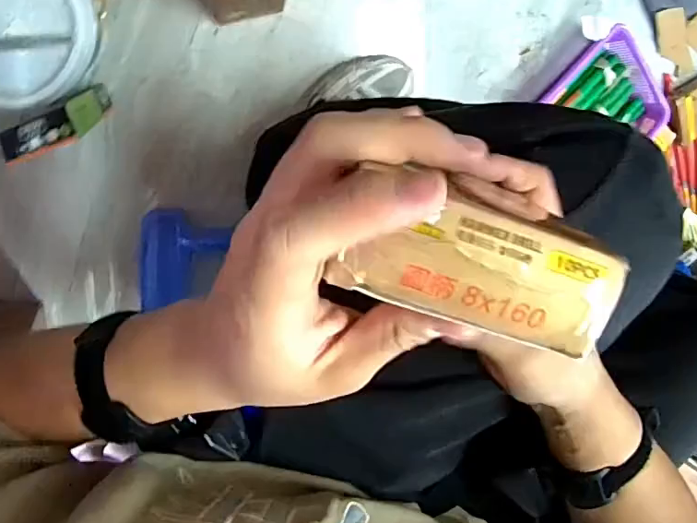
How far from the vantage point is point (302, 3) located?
2.377 ft

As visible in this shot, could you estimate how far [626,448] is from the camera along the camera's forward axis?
32.1cm

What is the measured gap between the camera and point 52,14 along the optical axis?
1.658ft

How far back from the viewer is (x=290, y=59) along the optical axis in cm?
74.3

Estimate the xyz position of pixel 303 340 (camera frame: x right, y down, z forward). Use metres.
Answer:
(-0.015, 0.027, 0.191)

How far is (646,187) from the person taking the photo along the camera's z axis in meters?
0.349

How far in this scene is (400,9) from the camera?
763 millimetres

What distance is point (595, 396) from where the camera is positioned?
0.299 meters

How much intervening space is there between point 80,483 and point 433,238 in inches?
8.36

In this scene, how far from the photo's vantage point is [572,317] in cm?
16.2

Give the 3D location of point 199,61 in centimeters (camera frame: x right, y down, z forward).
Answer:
(-19.6, -27.0, 71.4)

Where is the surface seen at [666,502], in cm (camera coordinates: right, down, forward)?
(23.0, 17.1, 32.8)

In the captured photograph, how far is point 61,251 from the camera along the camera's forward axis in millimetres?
771
